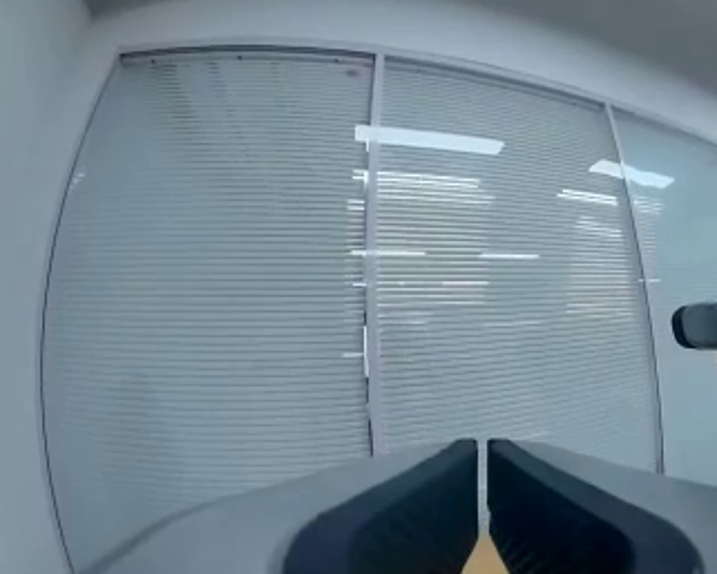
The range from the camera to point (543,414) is 36.5 inches.
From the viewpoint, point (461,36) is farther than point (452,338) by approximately 9.0 inches.
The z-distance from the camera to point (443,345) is 38.6 inches.
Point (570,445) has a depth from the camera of 35.6 inches.
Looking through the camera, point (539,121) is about 44.8 inches away.
